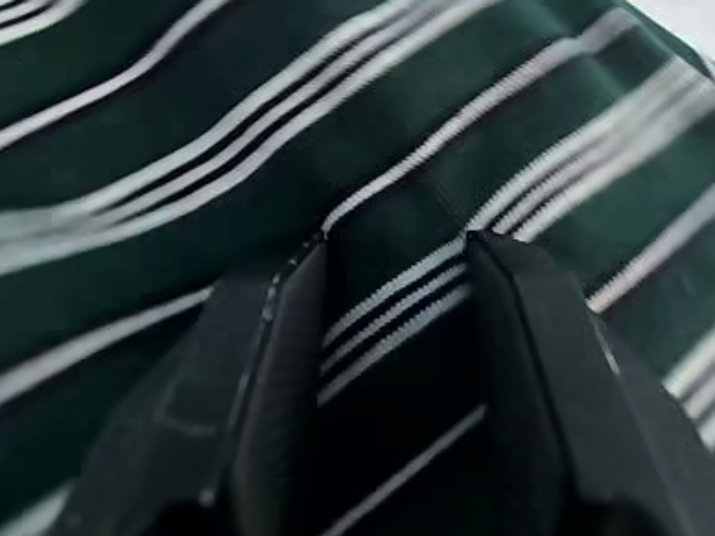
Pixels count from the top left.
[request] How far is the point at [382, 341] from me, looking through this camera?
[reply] 3.7 inches
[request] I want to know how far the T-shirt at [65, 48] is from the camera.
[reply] 4.2 inches
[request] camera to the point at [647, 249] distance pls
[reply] 3.9 inches
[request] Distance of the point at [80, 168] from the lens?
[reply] 3.9 inches
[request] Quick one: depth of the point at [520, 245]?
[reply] 3.2 inches
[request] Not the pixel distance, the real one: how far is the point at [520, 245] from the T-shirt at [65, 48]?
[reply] 3.6 inches
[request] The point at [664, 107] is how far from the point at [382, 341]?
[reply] 2.8 inches
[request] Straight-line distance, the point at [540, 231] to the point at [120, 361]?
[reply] 2.9 inches
